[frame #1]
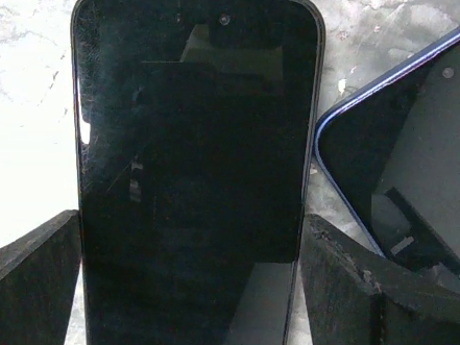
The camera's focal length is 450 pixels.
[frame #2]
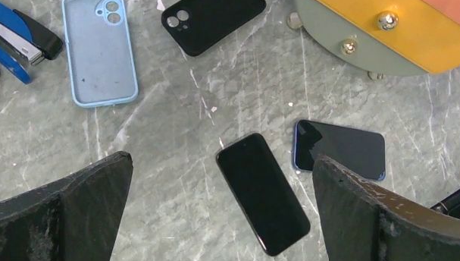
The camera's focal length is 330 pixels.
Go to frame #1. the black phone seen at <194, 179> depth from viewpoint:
0.138 m
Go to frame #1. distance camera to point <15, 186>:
0.160 m
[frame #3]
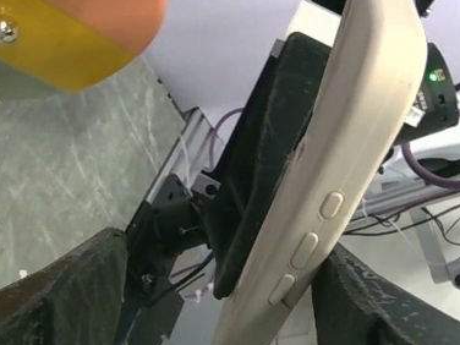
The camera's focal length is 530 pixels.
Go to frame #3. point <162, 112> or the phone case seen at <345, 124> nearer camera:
the phone case seen at <345, 124>
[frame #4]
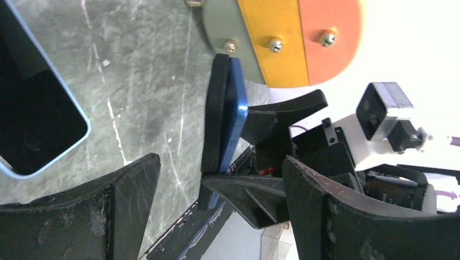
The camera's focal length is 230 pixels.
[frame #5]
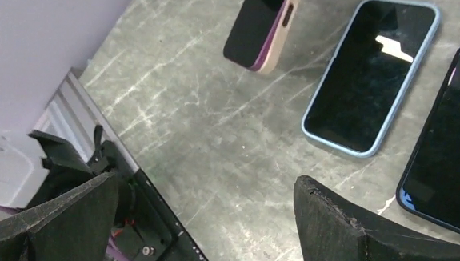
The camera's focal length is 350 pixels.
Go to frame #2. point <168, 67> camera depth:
0.433 m
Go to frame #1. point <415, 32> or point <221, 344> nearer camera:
point <415, 32>
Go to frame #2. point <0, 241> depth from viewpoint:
0.069 m
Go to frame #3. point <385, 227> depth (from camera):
0.940 m
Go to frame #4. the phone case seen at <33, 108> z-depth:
0.188 m
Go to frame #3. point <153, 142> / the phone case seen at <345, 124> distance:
0.683 m
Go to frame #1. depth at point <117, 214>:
0.142 m
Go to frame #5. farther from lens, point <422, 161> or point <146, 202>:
point <146, 202>
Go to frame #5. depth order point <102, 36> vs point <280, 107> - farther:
point <102, 36>
